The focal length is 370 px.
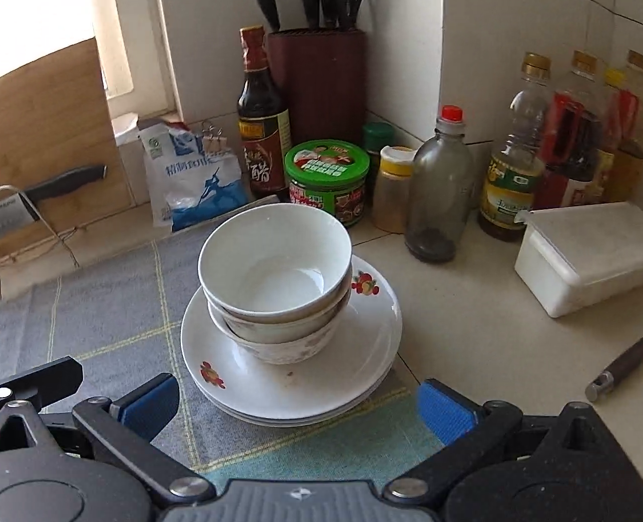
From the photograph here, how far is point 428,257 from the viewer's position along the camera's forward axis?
39.6 centimetres

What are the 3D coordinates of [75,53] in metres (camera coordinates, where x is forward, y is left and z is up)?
(0.355, 0.319, 0.287)

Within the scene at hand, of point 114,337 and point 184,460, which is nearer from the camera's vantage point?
point 184,460

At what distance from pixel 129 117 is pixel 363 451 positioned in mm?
572

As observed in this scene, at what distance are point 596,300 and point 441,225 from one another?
0.197m

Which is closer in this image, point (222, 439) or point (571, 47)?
point (222, 439)

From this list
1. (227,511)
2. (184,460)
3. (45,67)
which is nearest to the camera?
(227,511)

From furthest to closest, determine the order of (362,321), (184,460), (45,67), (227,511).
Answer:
1. (45,67)
2. (362,321)
3. (184,460)
4. (227,511)

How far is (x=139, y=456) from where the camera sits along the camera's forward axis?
0.196 ft

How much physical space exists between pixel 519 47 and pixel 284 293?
0.387m

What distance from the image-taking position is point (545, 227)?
333 millimetres

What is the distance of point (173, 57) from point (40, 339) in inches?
16.18

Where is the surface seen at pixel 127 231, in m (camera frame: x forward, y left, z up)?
(0.486, 0.281, 0.047)

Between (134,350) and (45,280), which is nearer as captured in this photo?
(134,350)

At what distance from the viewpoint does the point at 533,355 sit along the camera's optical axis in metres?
0.306

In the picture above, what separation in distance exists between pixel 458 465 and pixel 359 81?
1.598 ft

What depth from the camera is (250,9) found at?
0.431 meters

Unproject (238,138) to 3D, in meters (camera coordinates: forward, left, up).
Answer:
(0.503, 0.116, 0.177)

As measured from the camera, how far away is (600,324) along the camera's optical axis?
0.324 metres

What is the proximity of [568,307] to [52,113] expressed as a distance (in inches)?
25.66

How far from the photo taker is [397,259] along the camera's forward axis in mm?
412

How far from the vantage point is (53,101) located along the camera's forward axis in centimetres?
36.2

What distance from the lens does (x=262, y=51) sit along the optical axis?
0.394m
